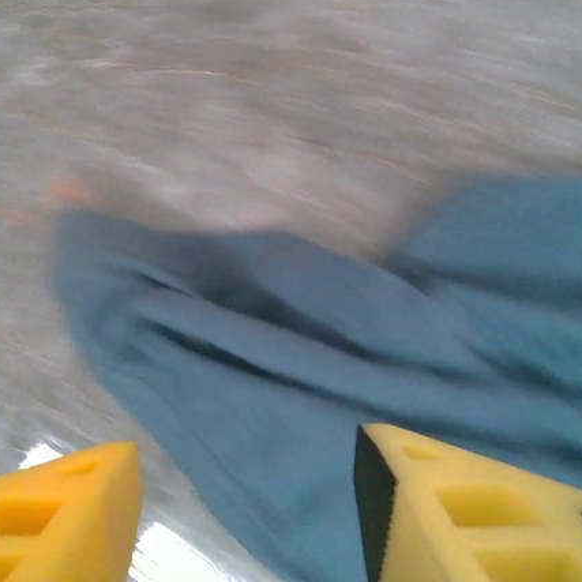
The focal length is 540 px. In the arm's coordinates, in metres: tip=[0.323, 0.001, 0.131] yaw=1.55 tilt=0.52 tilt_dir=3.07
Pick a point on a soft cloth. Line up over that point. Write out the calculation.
Soft cloth: at (514, 337)
Spot straight below the gripper: (243, 368)
Error right in the image ≈ 0.105 m
Error up in the image ≈ 0.009 m
Image right, in the arm's axes = (cos(yaw), sin(yaw)) = (cos(1.55), sin(1.55)) = (0.021, 1.000)
Image up, in the arm's axes = (-sin(yaw), cos(yaw)) = (-1.000, 0.021)
Move = error right · image right + error up · image up = 0.105 · (0.021, 1.000) + 0.009 · (-1.000, 0.021) = (-0.007, 0.105) m
Target = tip + move = (0.323, 0.001) + (-0.007, 0.105) = (0.316, 0.106) m
Length of the move = √((-0.007)² + 0.105²) = 0.105 m
Lined up before the move (within 0.02 m)? 0.105 ≥ 0.02, so no
